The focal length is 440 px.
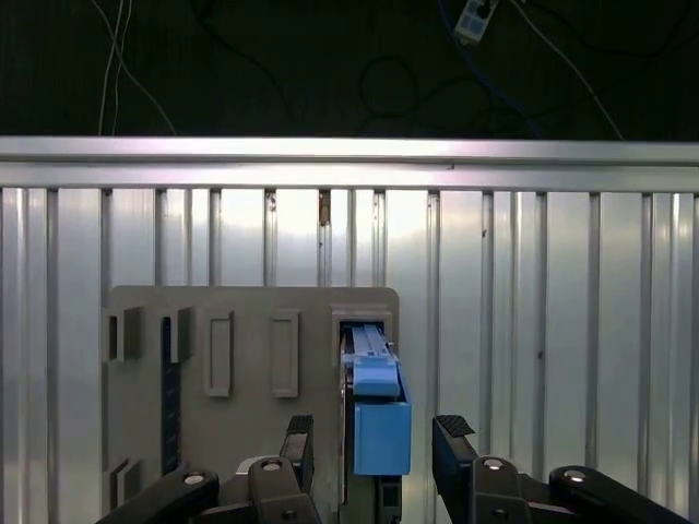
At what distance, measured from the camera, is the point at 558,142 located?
12.47 inches

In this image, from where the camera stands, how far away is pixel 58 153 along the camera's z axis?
0.314 metres

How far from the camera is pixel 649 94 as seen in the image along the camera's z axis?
115.5 cm

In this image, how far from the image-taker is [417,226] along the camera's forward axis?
31.8 cm

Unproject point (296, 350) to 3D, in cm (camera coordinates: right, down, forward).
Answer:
(-3.5, 5.8, 29.9)

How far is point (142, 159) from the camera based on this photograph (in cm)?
31.7

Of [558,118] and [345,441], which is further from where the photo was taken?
[558,118]

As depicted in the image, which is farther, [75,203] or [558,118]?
[558,118]

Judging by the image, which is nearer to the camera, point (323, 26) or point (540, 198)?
point (540, 198)

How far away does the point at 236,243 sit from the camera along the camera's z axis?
12.47 inches

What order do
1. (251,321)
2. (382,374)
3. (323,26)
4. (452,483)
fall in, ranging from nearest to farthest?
(452,483), (382,374), (251,321), (323,26)

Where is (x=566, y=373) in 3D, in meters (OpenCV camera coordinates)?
(0.162, 0.079, 0.319)

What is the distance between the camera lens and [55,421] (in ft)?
1.039

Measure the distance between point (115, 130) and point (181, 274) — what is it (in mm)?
1035

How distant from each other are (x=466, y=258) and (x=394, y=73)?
96.5 centimetres

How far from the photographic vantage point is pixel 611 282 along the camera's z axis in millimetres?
319

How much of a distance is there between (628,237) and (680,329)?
79 mm

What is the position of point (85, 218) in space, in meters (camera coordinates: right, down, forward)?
(-0.192, -0.035, 0.316)

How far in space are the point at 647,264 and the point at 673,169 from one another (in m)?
0.073

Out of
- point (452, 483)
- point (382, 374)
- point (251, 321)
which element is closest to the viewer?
point (452, 483)

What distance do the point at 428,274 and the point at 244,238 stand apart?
5.42 inches

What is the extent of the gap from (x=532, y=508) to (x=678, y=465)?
0.308m

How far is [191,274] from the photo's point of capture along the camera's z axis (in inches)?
12.48
